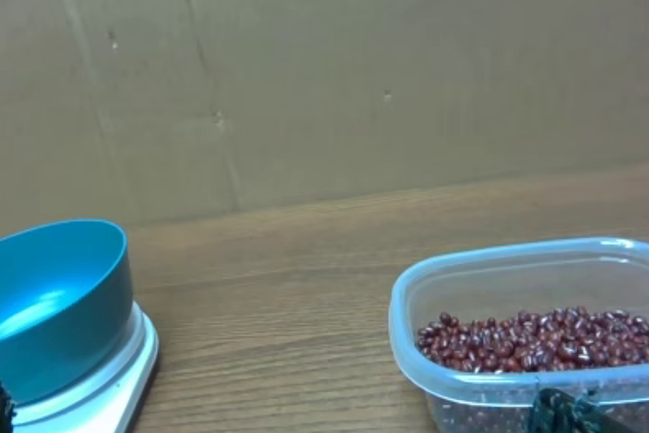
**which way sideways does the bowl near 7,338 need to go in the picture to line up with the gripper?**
right

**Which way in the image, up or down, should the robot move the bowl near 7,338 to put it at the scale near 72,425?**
down

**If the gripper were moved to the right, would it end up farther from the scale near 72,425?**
yep

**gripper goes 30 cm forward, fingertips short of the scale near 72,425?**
nope

